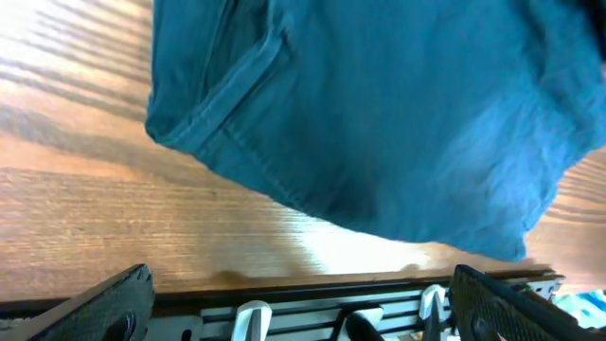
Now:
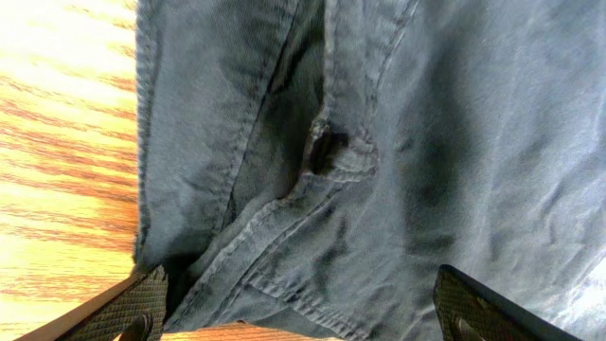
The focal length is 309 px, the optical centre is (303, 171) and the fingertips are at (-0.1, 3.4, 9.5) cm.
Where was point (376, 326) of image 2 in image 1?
[308, 194]
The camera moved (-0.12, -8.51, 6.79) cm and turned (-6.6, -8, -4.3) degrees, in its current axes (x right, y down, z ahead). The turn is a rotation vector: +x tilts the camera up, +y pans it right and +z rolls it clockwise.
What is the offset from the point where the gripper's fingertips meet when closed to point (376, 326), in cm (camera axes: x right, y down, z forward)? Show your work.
Same point in image 1: (308, 194)
Lens distortion: small
With the camera's turn undone = (308, 194) rotated by (6.6, 8, 4.3) degrees = (351, 160)
Parallax in y = 160 - 326 = -166 px
Pixels from centre = 160 - 171 = -11 px
Depth = (focal length × move down - pixels from centre × move ahead) / parallax = (309 × (-8.51) - (-11) × 6.79) / (-166) = (-2629.59 - (-74.69)) / (-166) = -2554.9 / (-166) = 15.4 cm
Right of the camera = (x - centre x) × depth / focal length = (376 - 303) × 15.4 / 309 = 3.6 cm
Down from the camera = (y - centre y) × depth / focal length = (326 - 171) × 15.4 / 309 = 7.7 cm
Offset = (right, down, depth) - fingertips = (3.6, 7.7, 15.4) - (-0.1, 3.4, 9.5) = (3.7, 4.3, 5.9) cm
Between the fingers? no
